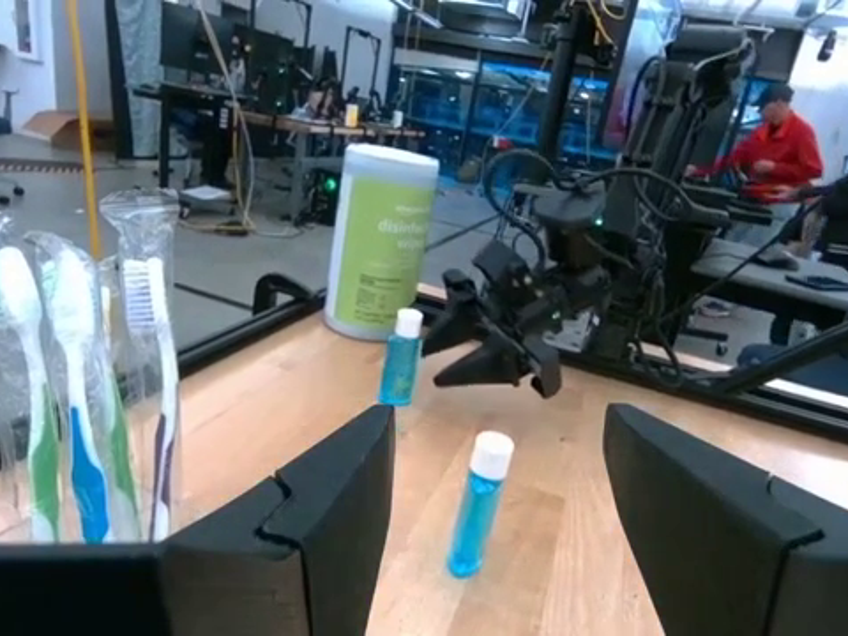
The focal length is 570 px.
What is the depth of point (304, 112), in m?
4.92
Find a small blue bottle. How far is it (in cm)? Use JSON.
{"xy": [493, 451], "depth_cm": 32.7}
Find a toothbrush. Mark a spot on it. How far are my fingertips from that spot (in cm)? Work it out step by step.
Where the fingertips would meet: at (497, 423), depth ~ 11.0 cm
Toothbrush: at (9, 294), depth ~ 21.8 cm
Ahead = object depth - fingertip depth = 21.8 - 11.0 = 10.8 cm
Right of the fingertips ~ -17.7 cm
Down from the fingertips ~ -3.0 cm
Total distance = sqrt(ahead**2 + right**2 + down**2) = sqrt(10.8**2 + (-17.7)**2 + (-3.0)**2) = 21.0 cm
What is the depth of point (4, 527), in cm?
31.9
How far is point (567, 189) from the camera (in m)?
0.55
